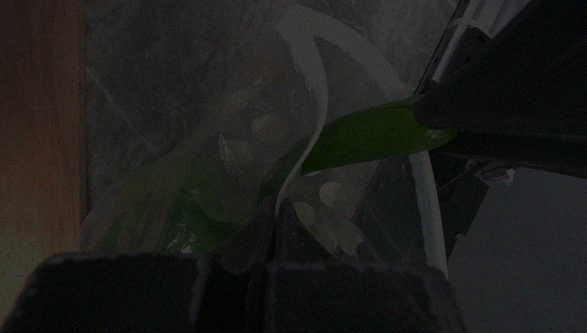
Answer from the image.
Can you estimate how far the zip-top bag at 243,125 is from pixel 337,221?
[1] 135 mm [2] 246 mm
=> 1
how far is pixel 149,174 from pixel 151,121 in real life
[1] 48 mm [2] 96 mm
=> 1
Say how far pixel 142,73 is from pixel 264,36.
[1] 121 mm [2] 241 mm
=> 1
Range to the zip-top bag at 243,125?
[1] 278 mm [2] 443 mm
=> 1
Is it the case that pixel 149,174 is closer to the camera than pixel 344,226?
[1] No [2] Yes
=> 2
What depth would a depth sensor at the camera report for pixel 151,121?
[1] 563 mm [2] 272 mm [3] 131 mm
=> 2
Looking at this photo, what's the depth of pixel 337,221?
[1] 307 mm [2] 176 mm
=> 1
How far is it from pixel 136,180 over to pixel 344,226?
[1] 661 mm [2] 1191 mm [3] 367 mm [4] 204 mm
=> 4
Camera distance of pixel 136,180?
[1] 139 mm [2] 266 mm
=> 2
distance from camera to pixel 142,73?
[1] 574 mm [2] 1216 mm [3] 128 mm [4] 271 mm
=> 4
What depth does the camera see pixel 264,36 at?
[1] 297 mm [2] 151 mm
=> 1
